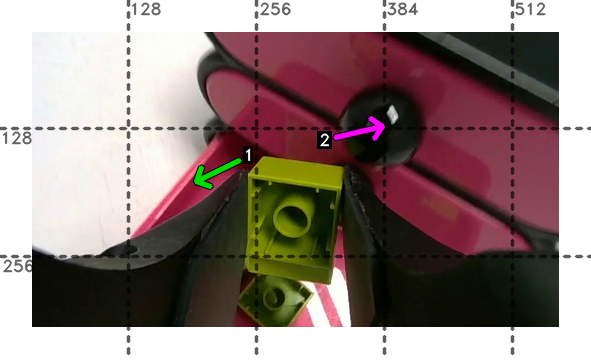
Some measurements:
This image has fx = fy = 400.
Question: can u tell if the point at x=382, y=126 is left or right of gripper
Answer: right

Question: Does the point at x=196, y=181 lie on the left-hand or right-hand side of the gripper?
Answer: left

